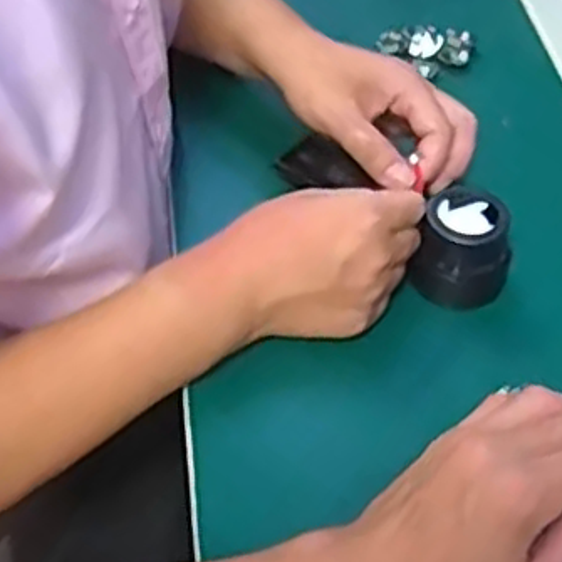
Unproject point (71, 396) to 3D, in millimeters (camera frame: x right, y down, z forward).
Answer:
(-99, 55, 451)

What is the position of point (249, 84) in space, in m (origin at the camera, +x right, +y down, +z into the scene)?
(-0.021, -0.132, 0.653)

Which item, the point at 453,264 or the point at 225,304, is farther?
the point at 453,264

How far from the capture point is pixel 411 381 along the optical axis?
532 millimetres

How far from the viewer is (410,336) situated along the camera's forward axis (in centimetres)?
54.6

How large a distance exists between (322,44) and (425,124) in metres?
0.085

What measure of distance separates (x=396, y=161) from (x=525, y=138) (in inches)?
5.24

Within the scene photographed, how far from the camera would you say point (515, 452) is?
0.387 meters

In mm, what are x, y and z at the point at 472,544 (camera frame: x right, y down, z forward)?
(77, 106, 371)

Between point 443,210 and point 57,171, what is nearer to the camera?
point 57,171

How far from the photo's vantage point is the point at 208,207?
62.6cm

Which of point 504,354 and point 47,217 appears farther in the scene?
point 504,354

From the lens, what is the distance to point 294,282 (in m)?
0.496

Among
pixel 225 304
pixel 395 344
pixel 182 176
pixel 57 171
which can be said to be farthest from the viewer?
pixel 182 176

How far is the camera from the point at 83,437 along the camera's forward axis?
0.461 metres

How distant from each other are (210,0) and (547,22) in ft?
0.929

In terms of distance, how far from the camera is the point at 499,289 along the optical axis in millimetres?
562

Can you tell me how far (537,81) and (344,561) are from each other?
440mm

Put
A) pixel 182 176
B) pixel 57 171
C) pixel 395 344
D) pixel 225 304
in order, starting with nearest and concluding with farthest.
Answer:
pixel 57 171
pixel 225 304
pixel 395 344
pixel 182 176

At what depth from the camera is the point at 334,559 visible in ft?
1.280

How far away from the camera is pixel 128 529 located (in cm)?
60.0

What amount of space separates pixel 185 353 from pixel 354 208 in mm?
119

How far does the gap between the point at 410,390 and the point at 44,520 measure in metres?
0.258
